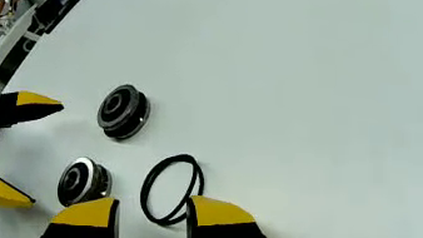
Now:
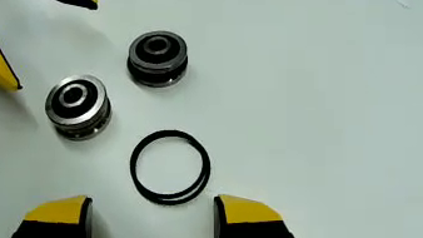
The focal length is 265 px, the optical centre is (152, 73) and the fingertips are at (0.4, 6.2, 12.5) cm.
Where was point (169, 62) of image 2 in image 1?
[127, 108]
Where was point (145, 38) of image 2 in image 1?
[104, 103]
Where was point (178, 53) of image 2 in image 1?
[130, 97]
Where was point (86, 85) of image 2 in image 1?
[78, 166]
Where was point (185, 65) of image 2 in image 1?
[145, 102]
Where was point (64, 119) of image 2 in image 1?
[73, 200]
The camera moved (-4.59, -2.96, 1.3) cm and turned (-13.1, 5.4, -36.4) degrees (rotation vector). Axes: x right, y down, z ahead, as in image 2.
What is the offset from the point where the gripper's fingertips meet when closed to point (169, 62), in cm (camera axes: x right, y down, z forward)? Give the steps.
Match in image 1: (127, 108)
Lens distortion: small
Without the rotation = (127, 108) rotated by (13.1, -5.4, 36.4) degrees = (106, 21)
Parallax in x = 106 − 169 = -63 px
Pixels from centre = 106 − 152 = -46 px
Depth = (focal length × move right − pixels from centre × move ahead) / parallax = (265 × (-4.59) − (-46) × 1.3) / (-63) = (-1216.35 − (-59.8)) / (-63) = -1156.55 / (-63) = 18.4 cm
Right of the camera = (x − centre x) × depth / focal length = (169 − 152) × 18.4 / 265 = 1.2 cm
Down from the camera = (y − centre y) × depth / focal length = (62 − 73) × 18.4 / 265 = -0.8 cm
From the fingertips = (right, down, depth) − fingertips = (1.2, -0.8, 18.4) − (0.4, 6.2, 12.5) = (0.8, -7.0, 5.9) cm
Between the fingers? no
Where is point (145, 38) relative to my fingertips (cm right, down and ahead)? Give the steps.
Match in image 1: (104, 103)
Lens distortion: small
Without the rotation = (104, 103) rotated by (13.1, -5.4, 36.4) degrees = (89, 2)
Parallax in x = 89 − 145 = -56 px
Pixels from centre = 89 − 152 = -63 px
Depth = (focal length × move right − pixels from centre × move ahead) / parallax = (265 × (-4.59) − (-63) × 1.3) / (-56) = (-1216.35 − (-81.9)) / (-56) = -1134.45 / (-56) = 20.3 cm
Right of the camera = (x − centre x) × depth / focal length = (145 − 152) × 20.3 / 265 = -0.5 cm
Down from the camera = (y − centre y) × depth / focal length = (38 − 73) × 20.3 / 265 = -2.7 cm
From the fingertips = (right, down, depth) − fingertips = (-0.5, -2.7, 20.3) − (0.4, 6.2, 12.5) = (-0.9, -8.9, 7.8) cm
Between the fingers? no
